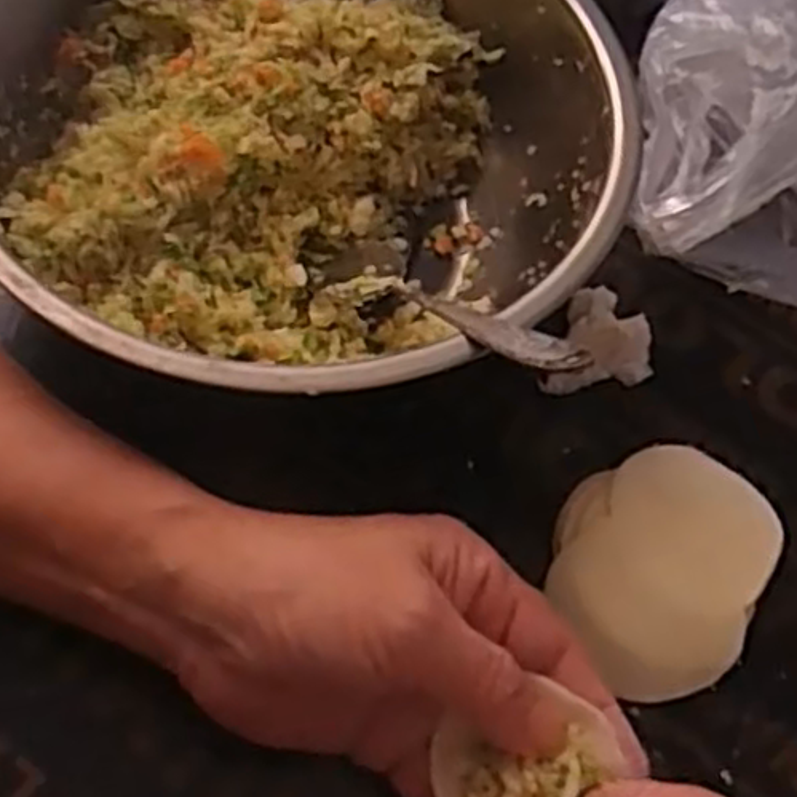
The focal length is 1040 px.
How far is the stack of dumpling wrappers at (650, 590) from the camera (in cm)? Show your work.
Opposite edges: (663, 445), (663, 702)
True size: about 8.9 cm
Size in pixels = 702 - 445 = 257 px
Depth = focal length * true size / size in pixels = 1040 * 8.9 / 257 = 36.0 cm
